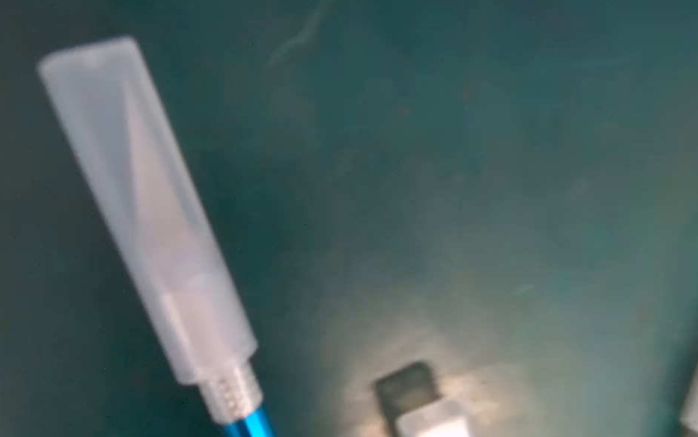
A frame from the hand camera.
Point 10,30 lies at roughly 7 centimetres from the camera.
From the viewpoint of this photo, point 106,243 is 7 centimetres away.
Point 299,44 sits 7 centimetres from the camera.
